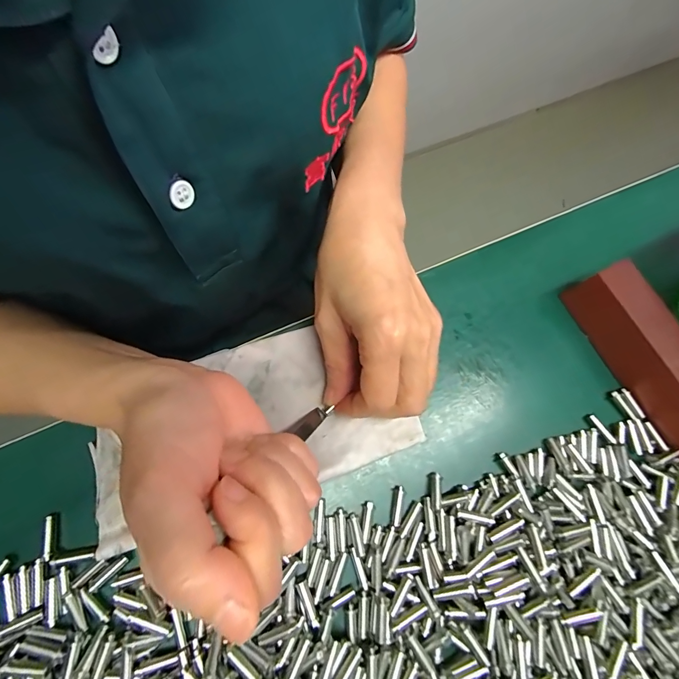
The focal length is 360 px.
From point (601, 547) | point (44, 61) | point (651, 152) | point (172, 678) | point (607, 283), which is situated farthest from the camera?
point (651, 152)

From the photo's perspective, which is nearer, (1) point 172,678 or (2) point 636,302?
(1) point 172,678

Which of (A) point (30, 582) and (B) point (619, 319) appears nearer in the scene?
(A) point (30, 582)

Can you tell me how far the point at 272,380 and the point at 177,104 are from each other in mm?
146

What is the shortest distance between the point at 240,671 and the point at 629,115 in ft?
6.112

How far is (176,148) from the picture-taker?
0.132 metres

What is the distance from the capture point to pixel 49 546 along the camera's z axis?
0.186 meters

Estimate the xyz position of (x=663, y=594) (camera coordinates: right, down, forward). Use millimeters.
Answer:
(175, 138, 197)

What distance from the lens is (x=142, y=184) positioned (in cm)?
13.0

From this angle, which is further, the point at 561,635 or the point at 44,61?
the point at 561,635

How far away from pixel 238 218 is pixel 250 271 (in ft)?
0.172

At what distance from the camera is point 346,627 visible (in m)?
0.190

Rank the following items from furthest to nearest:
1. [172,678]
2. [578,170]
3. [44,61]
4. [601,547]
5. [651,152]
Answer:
[578,170], [651,152], [601,547], [172,678], [44,61]

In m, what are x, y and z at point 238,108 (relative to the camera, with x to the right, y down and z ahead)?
(-0.038, -0.088, 0.139)

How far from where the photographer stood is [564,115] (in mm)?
1456

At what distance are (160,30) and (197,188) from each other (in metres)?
0.048

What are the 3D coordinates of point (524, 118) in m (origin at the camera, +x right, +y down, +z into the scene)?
(0.801, -0.958, 1.580)

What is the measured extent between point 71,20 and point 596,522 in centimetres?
30.9

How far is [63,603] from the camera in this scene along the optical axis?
0.179 m

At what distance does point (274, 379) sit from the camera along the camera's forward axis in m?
0.225

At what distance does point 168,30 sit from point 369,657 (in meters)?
0.271

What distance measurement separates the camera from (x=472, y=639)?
0.185m

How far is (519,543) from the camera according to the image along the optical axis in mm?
192
